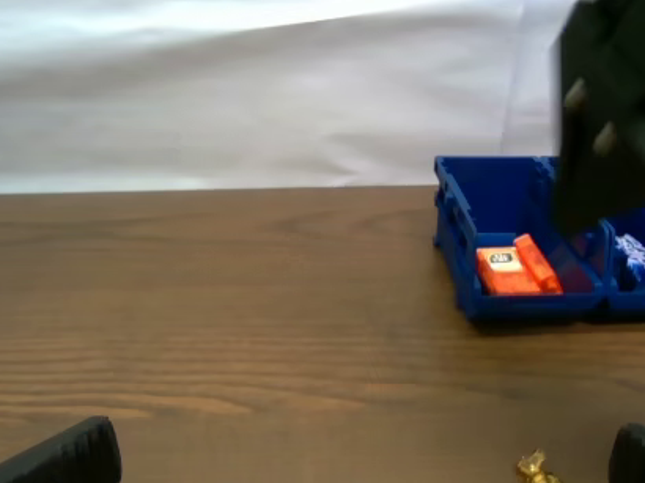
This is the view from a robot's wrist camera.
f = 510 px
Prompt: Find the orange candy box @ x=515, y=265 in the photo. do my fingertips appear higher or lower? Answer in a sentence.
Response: In the photo, the fingertips appear lower than the orange candy box @ x=515, y=265.

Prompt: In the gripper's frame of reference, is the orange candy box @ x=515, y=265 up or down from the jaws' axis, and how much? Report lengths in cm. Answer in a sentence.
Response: For the arm to point straight at the orange candy box @ x=515, y=265, its up/down shift in the gripper's own frame is 10.6 cm down.

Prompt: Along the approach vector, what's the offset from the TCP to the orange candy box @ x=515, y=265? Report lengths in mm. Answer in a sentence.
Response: The approach depth from the fingertips to the orange candy box @ x=515, y=265 is about 298 mm.

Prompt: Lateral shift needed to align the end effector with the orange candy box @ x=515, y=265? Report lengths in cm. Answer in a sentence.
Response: The off-center distance of the orange candy box @ x=515, y=265 from the gripper centerline is 10.8 cm to the right.

